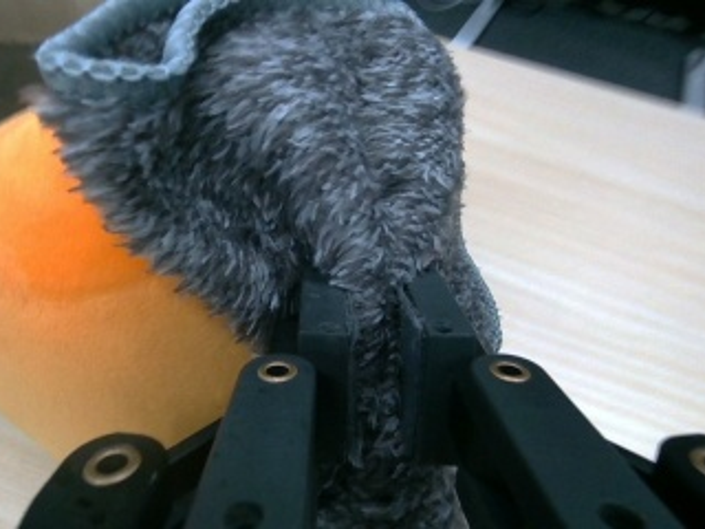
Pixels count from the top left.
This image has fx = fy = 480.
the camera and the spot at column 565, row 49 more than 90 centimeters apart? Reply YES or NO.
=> YES
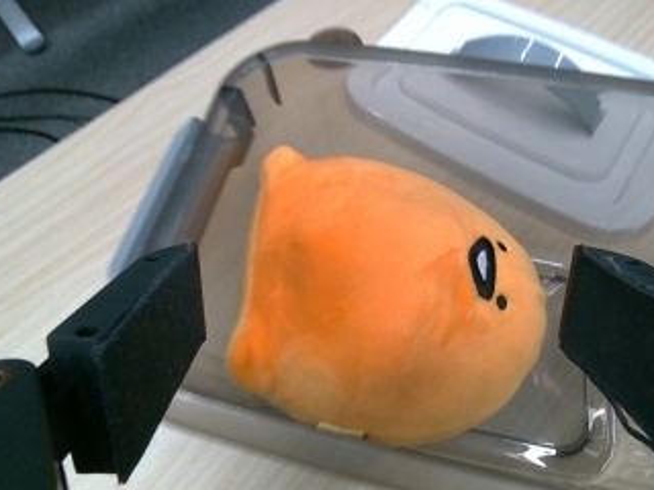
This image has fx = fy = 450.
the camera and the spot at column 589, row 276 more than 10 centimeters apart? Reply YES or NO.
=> NO
